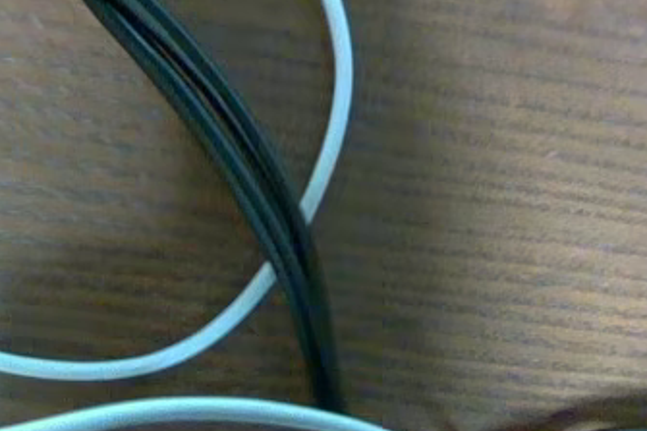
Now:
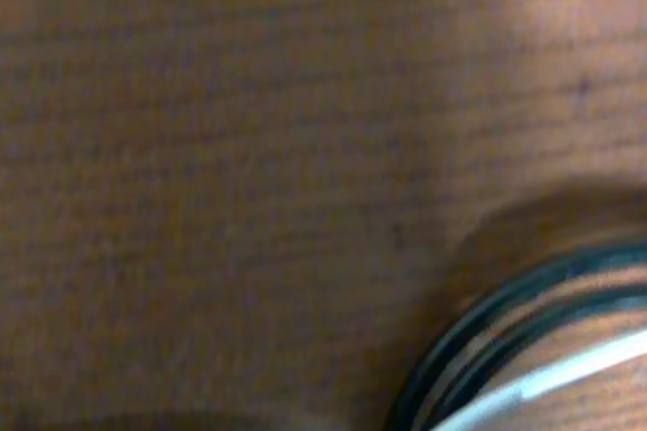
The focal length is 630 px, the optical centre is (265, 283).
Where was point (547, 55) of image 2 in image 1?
out of view
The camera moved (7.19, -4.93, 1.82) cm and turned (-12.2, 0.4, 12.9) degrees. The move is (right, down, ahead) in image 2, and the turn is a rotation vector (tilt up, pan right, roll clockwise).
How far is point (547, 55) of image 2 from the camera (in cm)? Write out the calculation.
Same point in image 1: out of view, so can't triangulate
Depth ~ 9.7 cm
